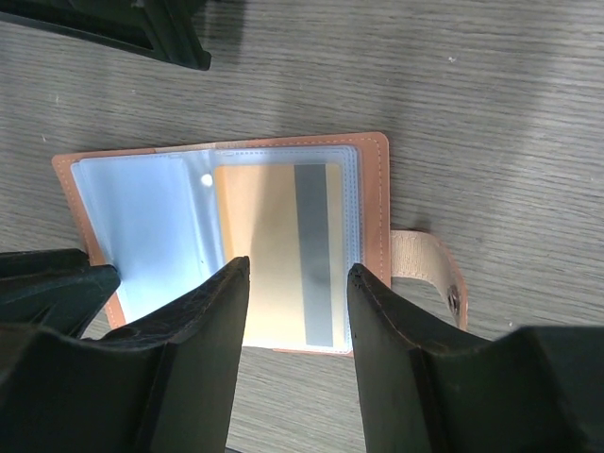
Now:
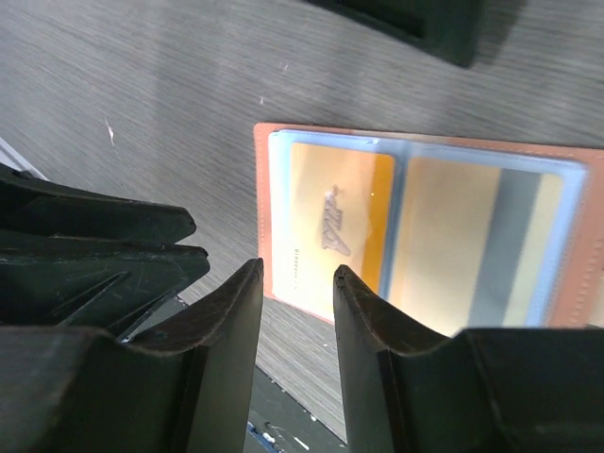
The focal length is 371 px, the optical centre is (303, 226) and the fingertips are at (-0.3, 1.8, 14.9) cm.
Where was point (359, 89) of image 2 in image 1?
[134, 107]
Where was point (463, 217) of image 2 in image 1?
[273, 212]
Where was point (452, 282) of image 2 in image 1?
[282, 274]
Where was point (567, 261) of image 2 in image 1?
[362, 230]
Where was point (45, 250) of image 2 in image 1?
out of view
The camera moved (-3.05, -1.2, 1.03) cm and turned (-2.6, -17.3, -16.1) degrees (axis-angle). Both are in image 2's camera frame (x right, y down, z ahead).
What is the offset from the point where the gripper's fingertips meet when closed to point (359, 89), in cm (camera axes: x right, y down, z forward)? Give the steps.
Same point in image 1: (134, 107)
Lens distortion: small
With the camera's turn undone = (134, 107) rotated by (2.6, 17.3, 16.1) degrees = (292, 72)
Disparity in x = 292 − 359 = -67 px
Pixels from centre = 292 − 303 = -11 px
Depth = (focal length × move right − pixels from centre × move ahead) / disparity = (371 × (-3.05) − (-11) × 1.03) / (-67) = (-1131.55 − (-11.33)) / (-67) = -1120.22 / (-67) = 16.7 cm
Right of the camera = (x − centre x) × depth / focal length = (359 − 303) × 16.7 / 371 = 2.5 cm
Down from the camera = (y − centre y) × depth / focal length = (89 − 226) × 16.7 / 371 = -6.2 cm
Offset = (right, down, depth) − fingertips = (2.5, -6.2, 16.7) − (-0.3, 1.8, 14.9) = (2.8, -8.0, 1.8) cm
If I closed now, would that point be between the fingertips? no
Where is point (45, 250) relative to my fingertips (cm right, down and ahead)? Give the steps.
Same point in image 1: out of view, so can't triangulate
Depth ≈ 13.5 cm
Right of the camera = (x − centre x) × depth / focal length = (45 − 303) × 13.5 / 371 = -9.4 cm
Down from the camera = (y − centre y) × depth / focal length = (250 − 226) × 13.5 / 371 = 0.9 cm
Offset = (right, down, depth) − fingertips = (-9.4, 0.9, 13.5) − (-0.3, 1.8, 14.9) = (-9.1, -0.9, -1.4) cm
If I closed now, would that point be between the fingertips? no
